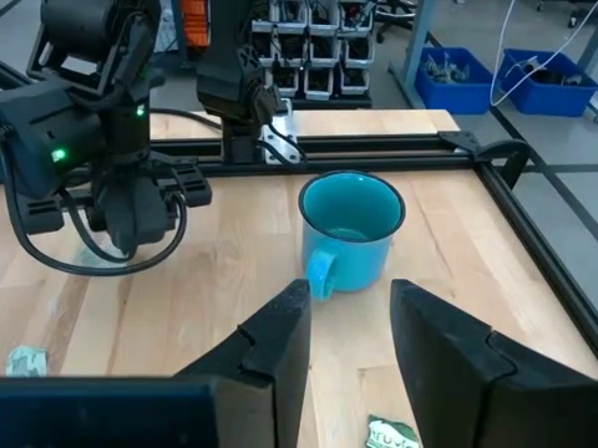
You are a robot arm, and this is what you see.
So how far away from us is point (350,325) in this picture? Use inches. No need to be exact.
17 inches
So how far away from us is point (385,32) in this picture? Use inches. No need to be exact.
137 inches
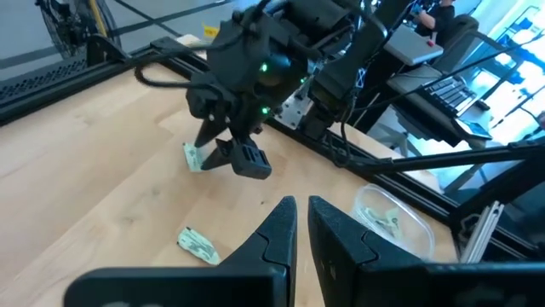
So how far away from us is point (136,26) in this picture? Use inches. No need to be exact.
88 inches
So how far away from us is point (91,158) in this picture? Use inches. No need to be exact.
14 inches
